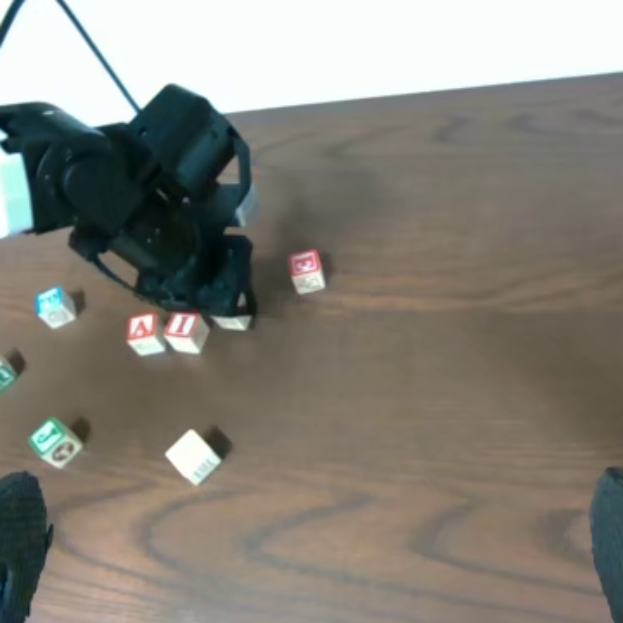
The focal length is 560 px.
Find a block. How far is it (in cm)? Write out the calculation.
Location: (189, 456)
Edge pixels: (177, 442), (209, 473)
Apparent size = √((209 - 177)² + (473 - 442)²) = 45 px
True size ≈ 3.9 cm
Distance = focal length · true size / apparent size = 560 · 3.9 / 45 = 48.5 cm
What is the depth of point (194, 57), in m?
0.762
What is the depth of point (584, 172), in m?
0.598
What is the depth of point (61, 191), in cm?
33.7
